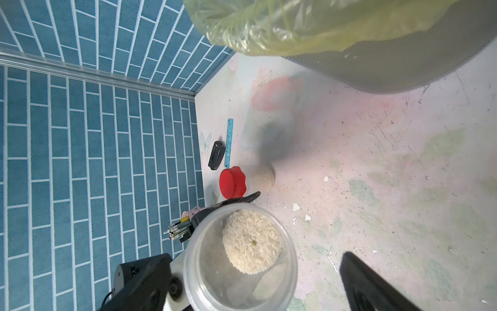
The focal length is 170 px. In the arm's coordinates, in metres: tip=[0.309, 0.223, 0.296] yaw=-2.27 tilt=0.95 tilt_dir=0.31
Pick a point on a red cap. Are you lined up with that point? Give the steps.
Red cap: pixel (232, 178)
Spot straight below the gripper: (389, 193)
Offset right in the picture ~ -0.241 m
Offset up in the picture ~ 0.010 m
Picture right, in the arm's axes = (cos(yaw), sin(yaw)) = (cos(-2.27), sin(-2.27)) = (-0.644, -0.765)
Picture up, in the arm's axes = (-sin(yaw), cos(yaw)) = (0.765, -0.644)
Move = offset right * picture right + offset up * picture up = -0.241 * (-0.644, -0.765) + 0.010 * (0.765, -0.644) = (0.163, 0.178) m
New position = tip + move = (0.309, 0.223) + (0.163, 0.178) = (0.472, 0.401) m
Length of the move = sqrt(0.163**2 + 0.178**2) = 0.241 m
Lined up (within 0.02 m)? 0.241 >= 0.02, so no
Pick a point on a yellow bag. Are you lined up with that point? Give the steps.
Yellow bag: pixel (261, 27)
Spot straight below the gripper: (389, 193)
Offset right in the picture ~ 0.007 m (measured parallel to the ground, though from here the point appears left of the landing spot)
Offset up in the picture ~ 0.113 m
Picture right, in the arm's axes = (cos(yaw), sin(yaw)) = (cos(-2.27), sin(-2.27)) = (-0.644, -0.765)
Picture up, in the arm's axes = (-sin(yaw), cos(yaw)) = (0.765, -0.644)
Move = offset right * picture right + offset up * picture up = 0.007 * (-0.644, -0.765) + 0.113 * (0.765, -0.644) = (0.082, -0.078) m
New position = tip + move = (0.309, 0.223) + (0.082, -0.078) = (0.391, 0.145) m
Length of the move = sqrt(0.082**2 + (-0.078)**2) = 0.113 m
Lined up (within 0.02 m)? 0.113 >= 0.02, so no
